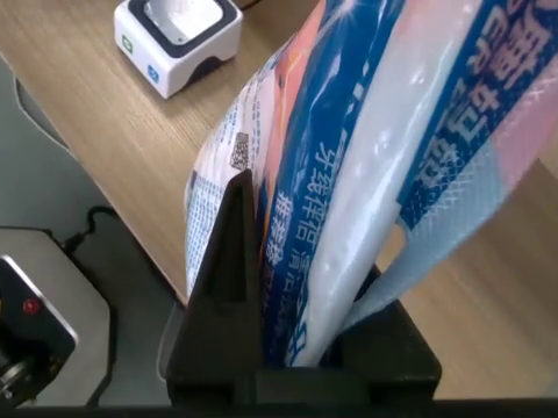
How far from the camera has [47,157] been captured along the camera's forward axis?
40.08 inches

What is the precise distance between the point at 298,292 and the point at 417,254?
2.4cm

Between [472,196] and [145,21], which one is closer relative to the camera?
[472,196]

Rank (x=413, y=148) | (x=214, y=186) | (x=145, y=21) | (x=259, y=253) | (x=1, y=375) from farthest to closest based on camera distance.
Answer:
(x=1, y=375)
(x=145, y=21)
(x=214, y=186)
(x=259, y=253)
(x=413, y=148)

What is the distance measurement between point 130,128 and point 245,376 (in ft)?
1.282

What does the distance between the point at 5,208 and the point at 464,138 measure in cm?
117.3

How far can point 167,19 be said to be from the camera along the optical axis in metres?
0.382

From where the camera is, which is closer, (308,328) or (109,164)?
(308,328)

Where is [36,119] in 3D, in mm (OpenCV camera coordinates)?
(-714, -267, 1048)

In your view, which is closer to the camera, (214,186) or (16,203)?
(214,186)

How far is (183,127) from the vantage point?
0.421 metres

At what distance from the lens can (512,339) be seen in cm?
47.6

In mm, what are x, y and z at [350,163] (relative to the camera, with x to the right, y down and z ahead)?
(12, -8, 65)

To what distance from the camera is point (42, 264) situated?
78.8cm

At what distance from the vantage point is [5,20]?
39.1 centimetres

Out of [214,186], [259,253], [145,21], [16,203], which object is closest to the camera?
[259,253]

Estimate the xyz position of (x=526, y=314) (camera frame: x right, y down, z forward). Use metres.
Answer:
(0.299, 0.128, 0.491)

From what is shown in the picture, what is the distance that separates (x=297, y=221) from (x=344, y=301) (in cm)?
1.7

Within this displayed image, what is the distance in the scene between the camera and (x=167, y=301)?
100.5cm

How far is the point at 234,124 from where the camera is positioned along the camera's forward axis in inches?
5.22

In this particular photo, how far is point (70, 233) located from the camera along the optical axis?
98.0 cm

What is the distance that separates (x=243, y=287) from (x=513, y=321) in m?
0.508

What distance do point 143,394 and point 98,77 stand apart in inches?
32.53
